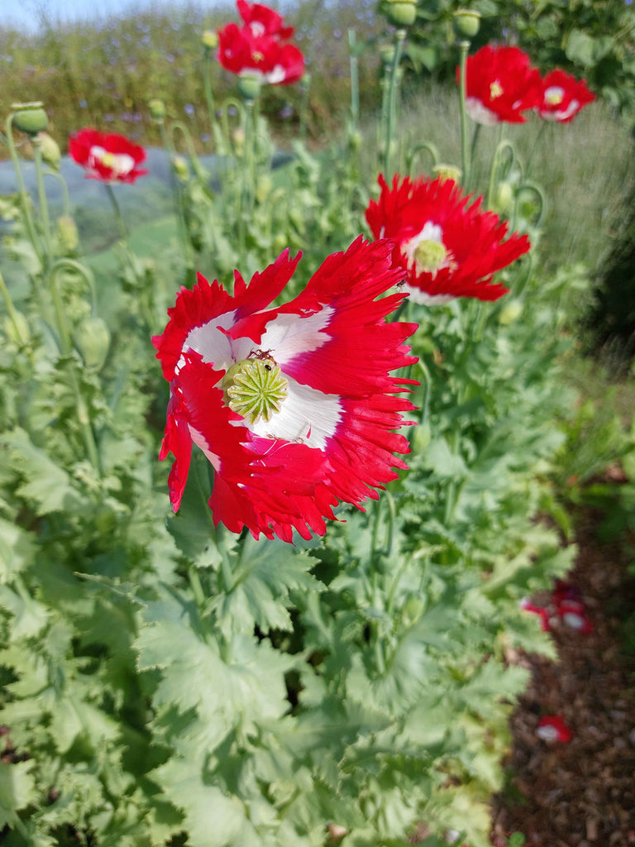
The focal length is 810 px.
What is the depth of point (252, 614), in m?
0.32
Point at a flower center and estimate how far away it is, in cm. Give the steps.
Location: (255, 389)
Edge pixels: (239, 361), (272, 416)
Size in pixels = sqrt((272 - 239)**2 + (416 - 361)**2) = 64 px
Real size ~ 2.2 cm
Distance from the camera = focal length * real size / size in pixels = 810 * 2.2 / 64 = 27.8 cm
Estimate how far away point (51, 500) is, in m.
0.41
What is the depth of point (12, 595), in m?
0.39
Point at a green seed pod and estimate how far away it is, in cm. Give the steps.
Location: (93, 342)
Edge pixels: (90, 318), (96, 370)
Size in pixels = sqrt((96 - 90)**2 + (370 - 318)**2) = 52 px
Real size ~ 2.5 cm
Distance from the camera = focal length * real size / size in pixels = 810 * 2.5 / 52 = 38.9 cm
